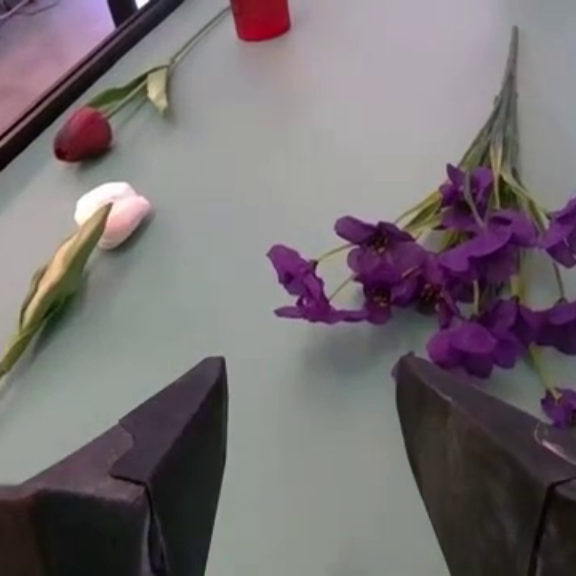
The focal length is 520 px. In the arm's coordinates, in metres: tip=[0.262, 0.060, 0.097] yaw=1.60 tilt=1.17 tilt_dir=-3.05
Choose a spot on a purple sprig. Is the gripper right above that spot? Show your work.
Purple sprig: pixel (469, 280)
Spot straight below the gripper: (339, 554)
Gap right in the image ≈ 0.062 m
Gap up in the image ≈ 0.084 m
Image right, in the arm's axes = (cos(yaw), sin(yaw)) = (cos(1.60), sin(1.60)) = (-0.029, 1.000)
Image up, in the arm's axes = (-sin(yaw), cos(yaw)) = (-1.000, -0.029)
Move = gap right × image right + gap up × image up = 0.062 × (-0.029, 1.000) + 0.084 × (-1.000, -0.029) = (-0.086, 0.060) m
Target = tip + move = (0.262, 0.060) + (-0.086, 0.060) = (0.176, 0.120) m
Distance to move = √((-0.086)² + 0.060²) = 0.105 m
Lined up (within 0.02 m)? 0.105 ≥ 0.02, so no
